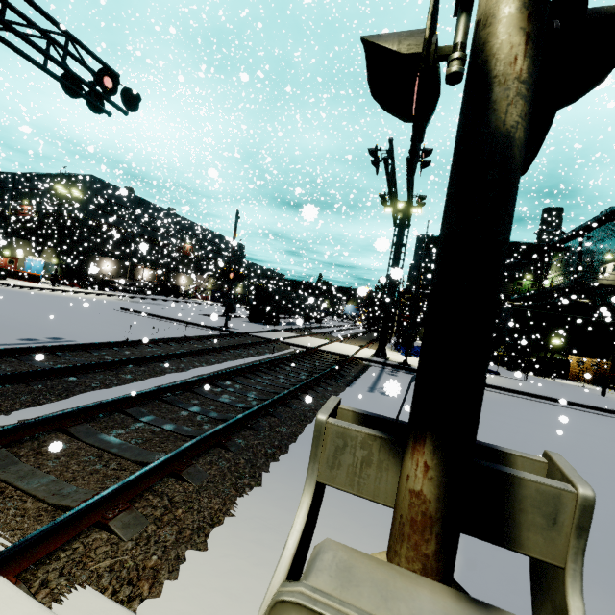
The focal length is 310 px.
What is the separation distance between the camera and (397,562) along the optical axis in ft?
2.78

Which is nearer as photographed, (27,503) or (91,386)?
(27,503)

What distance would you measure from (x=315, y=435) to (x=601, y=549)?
5691mm

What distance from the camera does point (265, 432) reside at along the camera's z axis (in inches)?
227

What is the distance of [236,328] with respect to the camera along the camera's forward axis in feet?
68.8

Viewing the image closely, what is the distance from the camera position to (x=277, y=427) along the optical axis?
6141 mm

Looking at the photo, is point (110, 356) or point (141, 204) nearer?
point (110, 356)

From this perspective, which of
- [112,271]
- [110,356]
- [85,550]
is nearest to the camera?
[85,550]

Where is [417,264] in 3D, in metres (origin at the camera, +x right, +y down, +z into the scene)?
(15.69, -6.10, 43.84)

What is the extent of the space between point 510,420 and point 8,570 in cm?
1166

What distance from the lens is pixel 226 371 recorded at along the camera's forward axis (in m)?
8.78

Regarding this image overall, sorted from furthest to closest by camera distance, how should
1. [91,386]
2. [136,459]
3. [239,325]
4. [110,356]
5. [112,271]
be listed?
[112,271]
[239,325]
[110,356]
[91,386]
[136,459]

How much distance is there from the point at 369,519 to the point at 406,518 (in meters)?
3.78

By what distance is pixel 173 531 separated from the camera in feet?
10.3

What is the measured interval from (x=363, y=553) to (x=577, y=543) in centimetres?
54

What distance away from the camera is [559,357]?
79.5 ft

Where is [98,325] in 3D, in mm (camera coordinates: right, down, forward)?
(-10094, 859, 14852)

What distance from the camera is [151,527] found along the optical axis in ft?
10.3

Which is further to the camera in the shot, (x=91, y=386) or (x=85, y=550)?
(x=91, y=386)

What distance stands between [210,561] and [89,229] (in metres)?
46.8

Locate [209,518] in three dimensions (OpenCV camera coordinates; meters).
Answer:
(-1.11, 2.37, 3.46)

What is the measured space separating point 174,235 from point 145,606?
60876mm

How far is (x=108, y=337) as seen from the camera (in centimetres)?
1238
